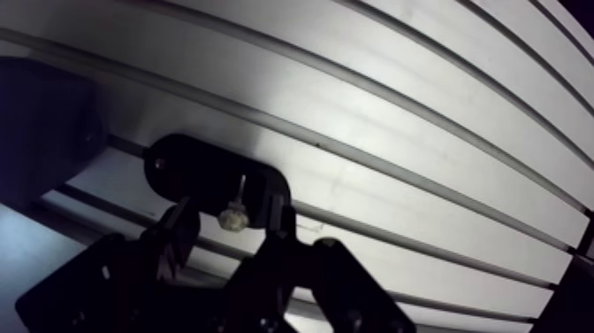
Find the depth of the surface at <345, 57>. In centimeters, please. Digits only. 22.1
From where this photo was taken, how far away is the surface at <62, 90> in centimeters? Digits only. 16.1
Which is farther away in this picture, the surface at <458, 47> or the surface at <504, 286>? surface at <504, 286>
